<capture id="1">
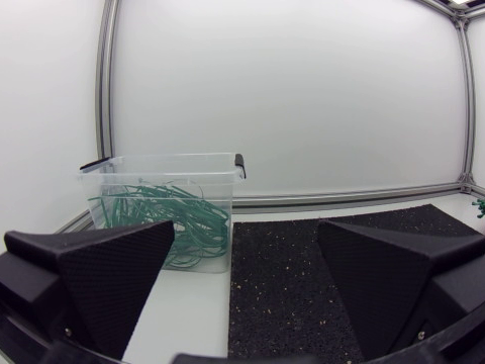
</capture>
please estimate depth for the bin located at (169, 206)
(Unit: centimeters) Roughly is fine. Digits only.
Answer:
32
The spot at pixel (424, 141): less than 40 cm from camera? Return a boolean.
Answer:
false
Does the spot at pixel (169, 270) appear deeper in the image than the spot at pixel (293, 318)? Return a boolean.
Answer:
true
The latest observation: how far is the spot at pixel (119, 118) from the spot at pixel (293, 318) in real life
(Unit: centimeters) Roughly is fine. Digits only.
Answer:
65
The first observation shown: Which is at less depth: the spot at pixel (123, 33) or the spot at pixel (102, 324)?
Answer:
spot at pixel (102, 324)
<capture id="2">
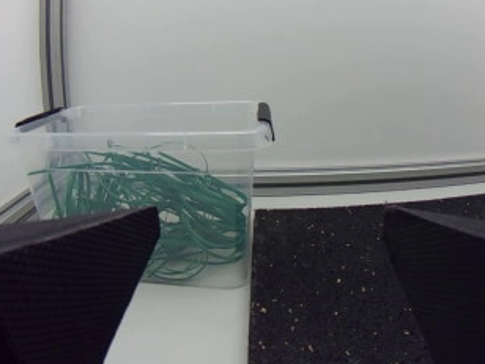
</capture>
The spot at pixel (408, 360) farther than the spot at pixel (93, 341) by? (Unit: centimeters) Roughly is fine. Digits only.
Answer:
17
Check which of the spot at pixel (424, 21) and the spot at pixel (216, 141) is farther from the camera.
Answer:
spot at pixel (424, 21)
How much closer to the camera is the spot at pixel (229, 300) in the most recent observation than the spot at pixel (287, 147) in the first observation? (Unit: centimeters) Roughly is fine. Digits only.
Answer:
26
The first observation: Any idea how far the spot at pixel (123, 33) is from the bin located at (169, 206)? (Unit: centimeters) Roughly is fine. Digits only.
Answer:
57
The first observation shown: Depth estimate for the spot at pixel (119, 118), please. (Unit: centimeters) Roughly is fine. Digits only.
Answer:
59
